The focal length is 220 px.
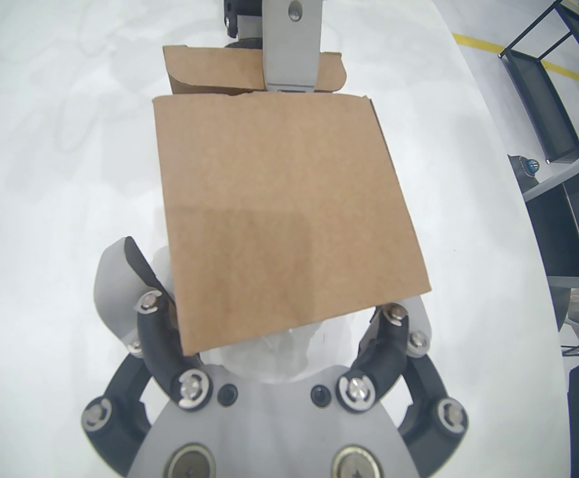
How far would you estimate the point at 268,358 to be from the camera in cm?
12.8

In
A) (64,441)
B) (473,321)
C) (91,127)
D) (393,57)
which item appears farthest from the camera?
(393,57)

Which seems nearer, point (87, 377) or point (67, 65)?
point (87, 377)

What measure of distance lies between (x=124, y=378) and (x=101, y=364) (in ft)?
0.195

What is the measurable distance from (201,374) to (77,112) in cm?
18.6

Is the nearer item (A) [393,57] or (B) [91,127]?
(B) [91,127]

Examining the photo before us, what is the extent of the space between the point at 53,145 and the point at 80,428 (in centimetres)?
16.9

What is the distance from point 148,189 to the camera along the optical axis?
0.135 metres

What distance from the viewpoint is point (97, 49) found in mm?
148

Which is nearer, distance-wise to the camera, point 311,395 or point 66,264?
point 311,395

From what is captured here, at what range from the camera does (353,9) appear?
0.218 m

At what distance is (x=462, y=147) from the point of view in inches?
7.96

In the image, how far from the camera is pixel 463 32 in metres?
1.225

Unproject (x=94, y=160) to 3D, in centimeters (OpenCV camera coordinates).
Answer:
(-11.7, -5.3, 13.2)

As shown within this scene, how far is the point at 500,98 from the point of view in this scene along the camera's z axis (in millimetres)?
1152

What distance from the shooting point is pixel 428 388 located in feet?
0.227

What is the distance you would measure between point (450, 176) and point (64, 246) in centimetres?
29.7

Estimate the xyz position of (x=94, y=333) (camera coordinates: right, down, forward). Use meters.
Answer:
(-0.100, 0.050, 0.113)

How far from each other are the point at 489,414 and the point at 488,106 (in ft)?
5.542

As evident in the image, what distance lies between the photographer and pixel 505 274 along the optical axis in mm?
179

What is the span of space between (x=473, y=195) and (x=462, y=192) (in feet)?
0.043

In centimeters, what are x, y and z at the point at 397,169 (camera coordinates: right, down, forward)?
(10.2, -6.2, 17.9)

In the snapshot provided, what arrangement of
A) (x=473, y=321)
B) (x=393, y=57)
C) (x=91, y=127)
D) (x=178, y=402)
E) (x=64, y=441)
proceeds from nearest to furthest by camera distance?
1. (x=178, y=402)
2. (x=64, y=441)
3. (x=91, y=127)
4. (x=473, y=321)
5. (x=393, y=57)
